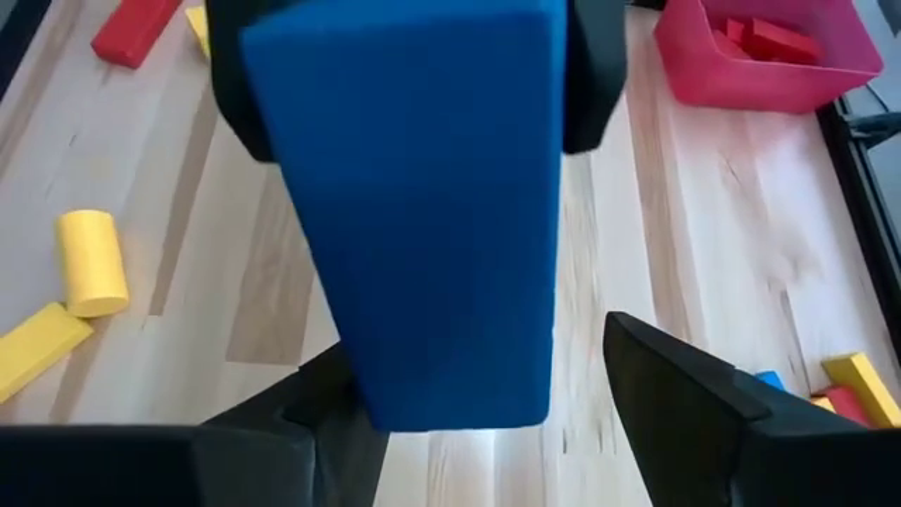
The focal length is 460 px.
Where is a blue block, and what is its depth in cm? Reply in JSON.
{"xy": [408, 86], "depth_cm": 4.5}
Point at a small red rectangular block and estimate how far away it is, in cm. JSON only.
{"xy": [842, 399], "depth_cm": 35.2}
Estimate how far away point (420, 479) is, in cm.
28.5
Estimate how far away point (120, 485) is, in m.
0.036
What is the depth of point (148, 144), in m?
0.331
